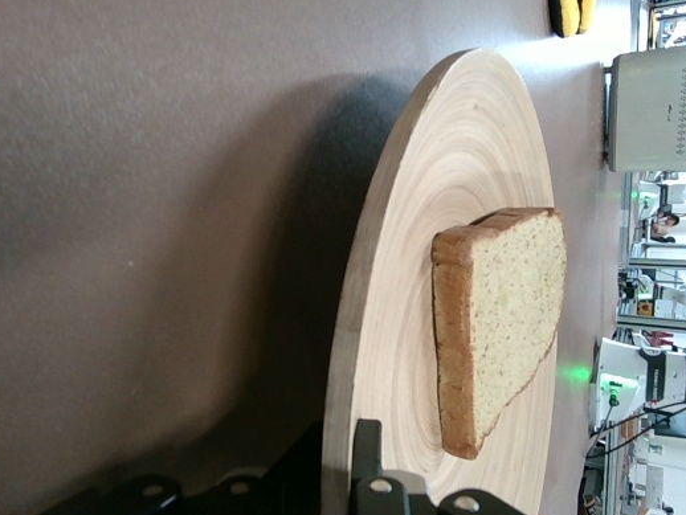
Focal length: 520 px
The depth of the toast at pixel [499, 323] is 26 centimetres.
Between the toast at pixel [499, 323] and the surface at [281, 305], the distance is 14 centimetres.
Looking through the camera, the surface at [510, 417] is about 33 centimetres away.
A string stretched from the surface at [505, 342] to the surface at [29, 430] would measure 23 centimetres.
